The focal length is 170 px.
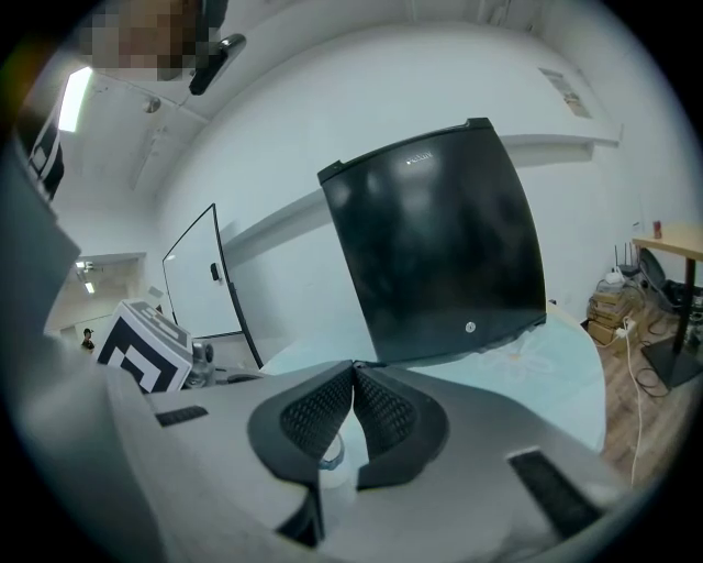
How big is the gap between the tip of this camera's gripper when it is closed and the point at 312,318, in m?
1.077

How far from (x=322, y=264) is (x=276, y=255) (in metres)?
0.377

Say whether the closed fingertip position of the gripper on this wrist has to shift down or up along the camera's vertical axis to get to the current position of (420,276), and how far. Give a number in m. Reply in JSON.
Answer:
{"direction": "up", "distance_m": 0.057}

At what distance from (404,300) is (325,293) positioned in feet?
2.653

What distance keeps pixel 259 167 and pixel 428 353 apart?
1352mm

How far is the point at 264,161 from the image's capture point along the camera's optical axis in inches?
35.69

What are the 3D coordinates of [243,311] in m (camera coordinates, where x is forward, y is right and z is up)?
(1.309, -0.975, -0.297)

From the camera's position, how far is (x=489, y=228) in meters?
0.246

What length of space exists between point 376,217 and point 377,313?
7.55 inches

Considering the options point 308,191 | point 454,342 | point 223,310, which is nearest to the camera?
point 454,342

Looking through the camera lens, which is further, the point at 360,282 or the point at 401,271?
the point at 360,282

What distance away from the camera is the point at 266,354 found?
1314mm

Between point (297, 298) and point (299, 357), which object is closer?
point (299, 357)

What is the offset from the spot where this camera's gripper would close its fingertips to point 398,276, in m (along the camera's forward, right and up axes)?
(0.202, 0.093, 0.057)

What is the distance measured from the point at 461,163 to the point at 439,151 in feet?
0.155

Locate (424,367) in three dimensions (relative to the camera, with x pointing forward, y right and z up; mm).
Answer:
(320, 157, -195)

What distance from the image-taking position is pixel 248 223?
38.85 inches

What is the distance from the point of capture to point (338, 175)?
0.310 metres

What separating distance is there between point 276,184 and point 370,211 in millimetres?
909

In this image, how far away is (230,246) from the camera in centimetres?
115.3

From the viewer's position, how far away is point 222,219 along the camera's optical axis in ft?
3.470

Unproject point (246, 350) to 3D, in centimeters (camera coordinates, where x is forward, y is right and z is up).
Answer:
(132.9, -99.3, -67.3)

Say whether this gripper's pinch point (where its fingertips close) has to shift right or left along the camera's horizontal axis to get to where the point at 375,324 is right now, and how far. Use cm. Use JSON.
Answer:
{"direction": "right", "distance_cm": 5.4}

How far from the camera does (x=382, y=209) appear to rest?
29.6 cm

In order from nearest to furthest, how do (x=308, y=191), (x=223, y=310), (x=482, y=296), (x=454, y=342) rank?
(x=482, y=296) < (x=454, y=342) < (x=308, y=191) < (x=223, y=310)

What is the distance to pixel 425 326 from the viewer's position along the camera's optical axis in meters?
0.305
